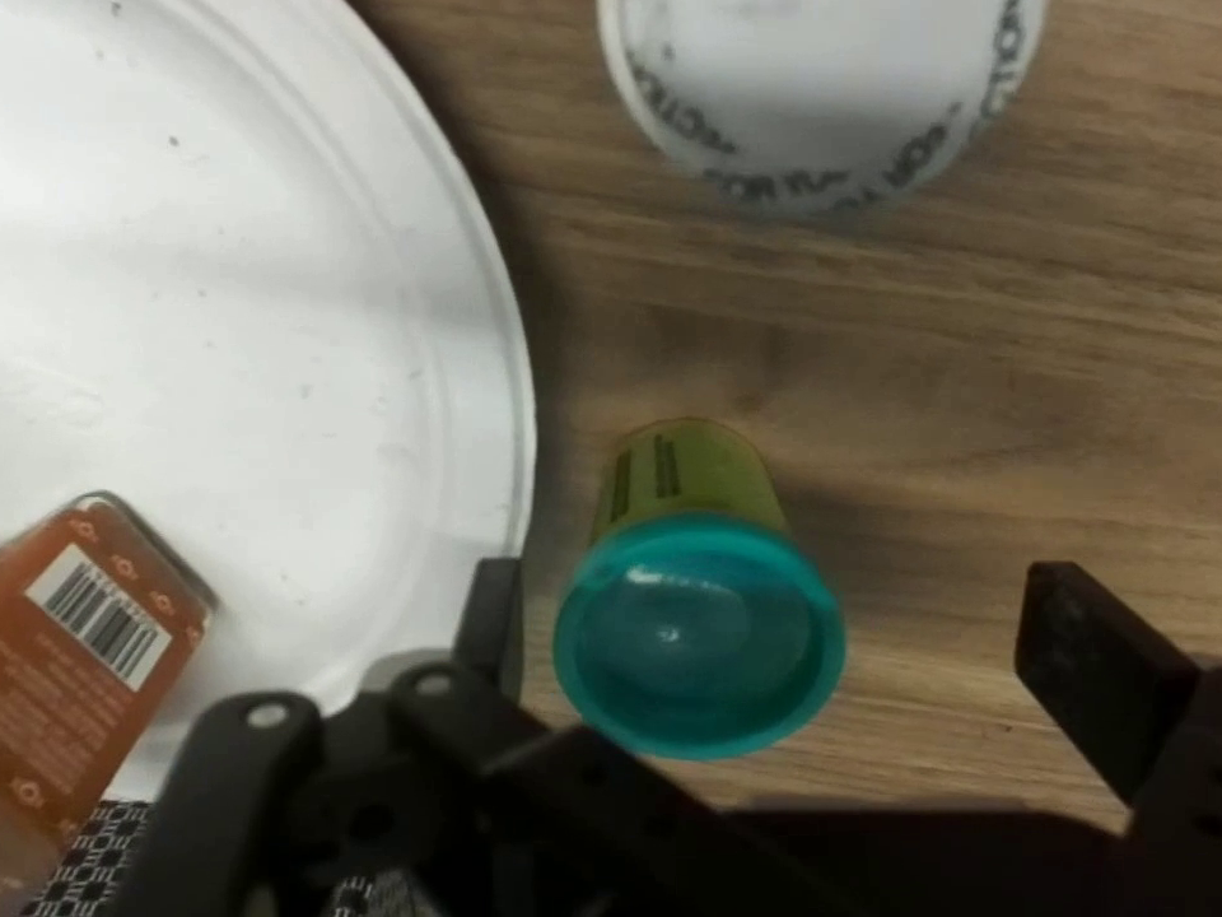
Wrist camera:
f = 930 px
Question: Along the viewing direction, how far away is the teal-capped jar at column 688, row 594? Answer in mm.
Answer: 162

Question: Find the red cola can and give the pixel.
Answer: not found

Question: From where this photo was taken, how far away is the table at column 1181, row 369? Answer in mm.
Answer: 193

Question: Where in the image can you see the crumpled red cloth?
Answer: can't see any crumpled red cloth

